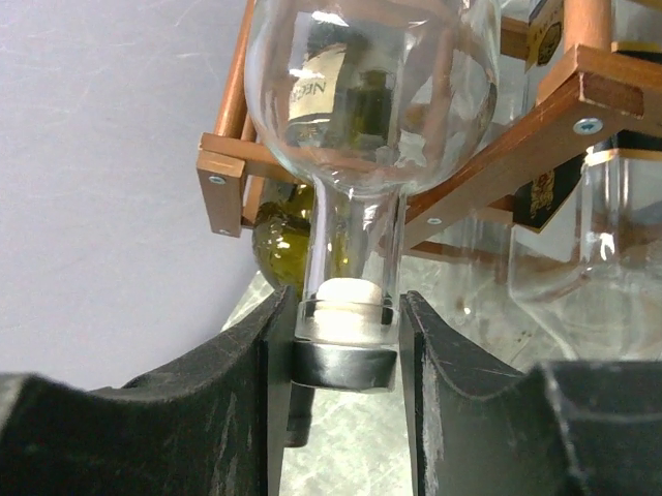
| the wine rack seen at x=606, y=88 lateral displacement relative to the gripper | 0.069 metres to the right |
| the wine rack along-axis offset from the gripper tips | 0.026 metres |
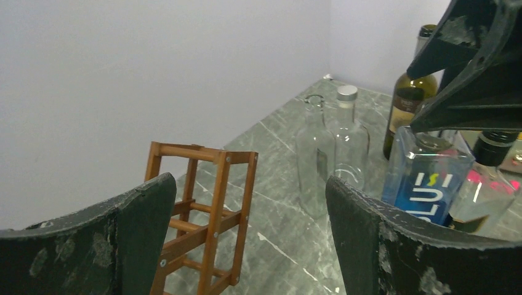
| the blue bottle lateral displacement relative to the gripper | 0.169 metres to the right |
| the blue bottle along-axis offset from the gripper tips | 0.072 metres |
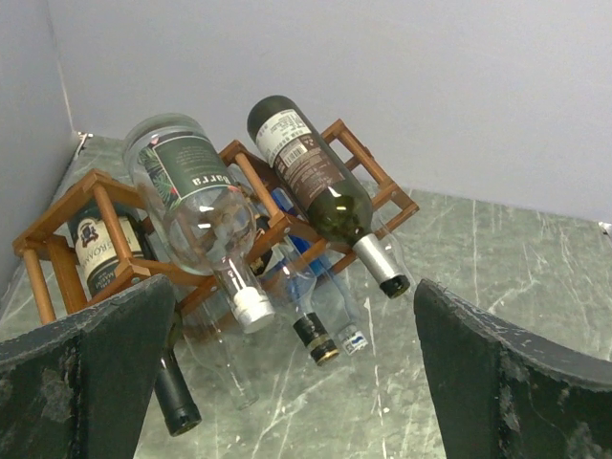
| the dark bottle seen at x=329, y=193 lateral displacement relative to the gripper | 0.025 metres to the right |
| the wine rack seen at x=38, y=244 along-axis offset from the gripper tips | 0.182 metres |
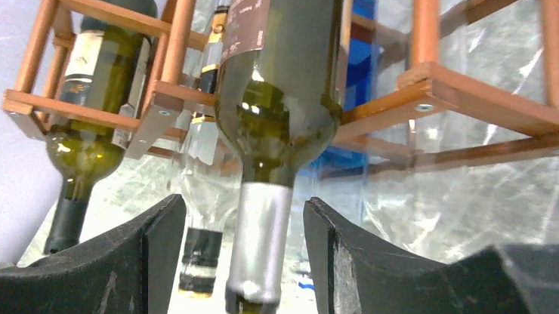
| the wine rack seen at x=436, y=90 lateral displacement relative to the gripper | 0.087 metres to the right |
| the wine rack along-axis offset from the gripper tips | 0.039 metres |
